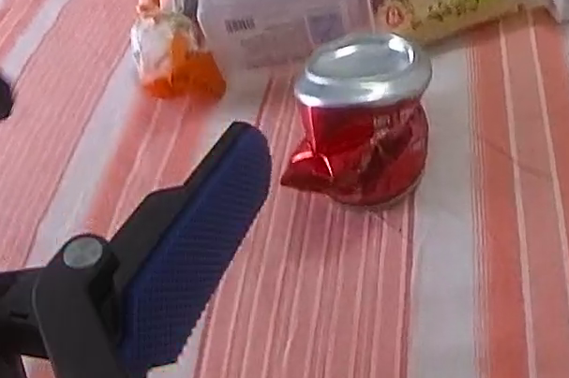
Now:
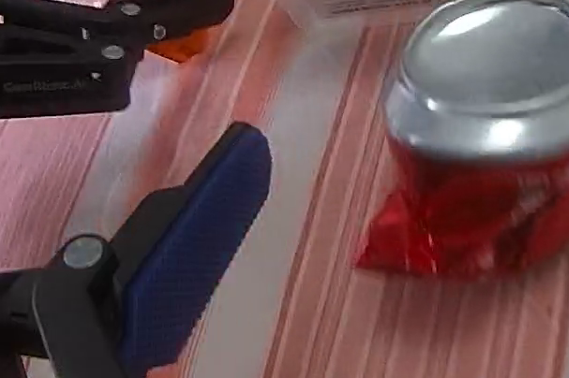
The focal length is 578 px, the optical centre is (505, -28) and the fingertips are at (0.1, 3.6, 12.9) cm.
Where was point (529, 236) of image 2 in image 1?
[382, 175]
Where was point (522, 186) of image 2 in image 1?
[376, 123]
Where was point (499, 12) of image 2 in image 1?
[359, 47]
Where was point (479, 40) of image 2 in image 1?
[349, 58]
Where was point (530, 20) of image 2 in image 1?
[377, 49]
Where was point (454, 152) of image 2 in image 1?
[338, 102]
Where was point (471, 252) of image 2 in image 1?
[348, 168]
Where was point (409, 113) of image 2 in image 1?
[311, 88]
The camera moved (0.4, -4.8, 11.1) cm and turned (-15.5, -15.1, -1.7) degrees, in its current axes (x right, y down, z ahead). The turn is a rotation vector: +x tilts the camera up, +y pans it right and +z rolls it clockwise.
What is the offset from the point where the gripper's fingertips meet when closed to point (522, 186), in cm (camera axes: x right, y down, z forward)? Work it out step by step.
In image 1: (376, 123)
Lens distortion: small
With the camera's turn undone = (376, 123) rotated by (15.5, 15.1, 1.7) degrees = (531, -41)
Parallax in y = -41 − 186 = -227 px
Pixels from centre = -41 − (-28) = -13 px
Depth = (focal length × move down − pixels from centre × move ahead) / parallax = (578 × (-4.8) − (-13) × 11.1) / (-227) = (-2774.4 − (-144.3)) / (-227) = -2630.1 / (-227) = 11.6 cm
Right of the camera ≈ 0.4 cm
Down from the camera ≈ 4.5 cm
From the fingertips = (right, down, depth) − fingertips = (0.4, 4.5, 11.6) − (0.1, 3.6, 12.9) = (0.3, 0.9, -1.3) cm
Between the fingers? yes
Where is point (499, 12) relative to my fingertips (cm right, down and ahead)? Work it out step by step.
In image 1: (359, 47)
Lens distortion: small
With the camera's turn undone = (359, 47) rotated by (15.5, 15.1, 1.7) degrees = (515, -113)
Parallax in y = -113 − 12 = -125 px
Pixels from centre = -113 − (-28) = -85 px
Depth = (focal length × move down − pixels from centre × move ahead) / parallax = (578 × (-4.8) − (-85) × 11.1) / (-125) = (-2774.4 − (-943.5)) / (-125) = -1830.9 / (-125) = 14.6 cm
Right of the camera = (x − centre x) × depth / focal length = (499 − 505) × 14.6 / 578 = -0.2 cm
Down from the camera = (y − centre y) × depth / focal length = (12 − (-28)) × 14.6 / 578 = 1.0 cm
From the fingertips = (right, down, depth) − fingertips = (-0.2, 1.0, 14.6) − (0.1, 3.6, 12.9) = (-0.3, -2.6, 1.7) cm
Between the fingers? no
